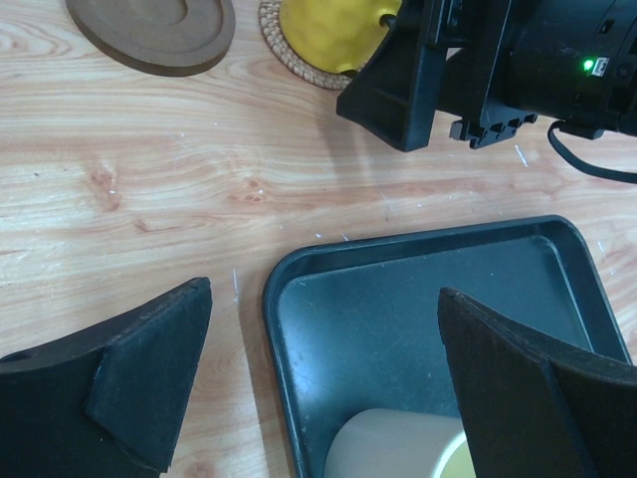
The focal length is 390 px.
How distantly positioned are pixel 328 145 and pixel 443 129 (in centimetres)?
13.5

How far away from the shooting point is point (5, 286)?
193 mm

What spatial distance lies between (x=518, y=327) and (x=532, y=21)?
149mm

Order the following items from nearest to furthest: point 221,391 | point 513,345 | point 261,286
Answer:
point 513,345
point 221,391
point 261,286

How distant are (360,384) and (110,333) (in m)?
0.202

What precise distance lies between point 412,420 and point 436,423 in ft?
0.064

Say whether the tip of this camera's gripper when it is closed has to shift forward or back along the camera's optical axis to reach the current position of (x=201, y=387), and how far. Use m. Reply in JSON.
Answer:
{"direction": "forward", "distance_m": 0.071}

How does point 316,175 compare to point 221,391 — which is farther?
point 316,175

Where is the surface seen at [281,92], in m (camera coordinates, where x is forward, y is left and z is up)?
(0.303, 0.034, 0.118)

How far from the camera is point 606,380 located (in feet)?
0.201

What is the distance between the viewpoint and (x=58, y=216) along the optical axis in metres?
0.212

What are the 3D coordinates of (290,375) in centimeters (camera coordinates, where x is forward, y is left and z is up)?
(24.2, 2.1, -8.3)

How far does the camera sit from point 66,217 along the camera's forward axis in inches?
8.41

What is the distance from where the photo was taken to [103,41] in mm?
242

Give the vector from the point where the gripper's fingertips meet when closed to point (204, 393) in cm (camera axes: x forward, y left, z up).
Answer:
(7.1, 6.8, -6.8)

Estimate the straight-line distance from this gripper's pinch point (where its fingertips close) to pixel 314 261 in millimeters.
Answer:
109

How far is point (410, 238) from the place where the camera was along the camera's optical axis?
28.7 cm

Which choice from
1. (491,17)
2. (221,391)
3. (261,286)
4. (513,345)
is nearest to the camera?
(513,345)

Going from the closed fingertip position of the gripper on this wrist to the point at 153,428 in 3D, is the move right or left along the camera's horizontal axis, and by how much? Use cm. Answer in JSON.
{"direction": "left", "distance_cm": 4.4}

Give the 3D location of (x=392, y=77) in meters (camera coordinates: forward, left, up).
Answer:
(0.215, -0.038, 0.092)

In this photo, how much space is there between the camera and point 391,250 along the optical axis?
0.289 meters

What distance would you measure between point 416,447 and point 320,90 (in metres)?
0.267

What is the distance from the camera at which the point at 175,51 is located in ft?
0.861

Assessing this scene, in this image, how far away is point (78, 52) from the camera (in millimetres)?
242

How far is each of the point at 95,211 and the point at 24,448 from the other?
0.187 m

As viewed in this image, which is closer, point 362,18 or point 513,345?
point 513,345

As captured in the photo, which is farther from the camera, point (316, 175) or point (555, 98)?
point (316, 175)
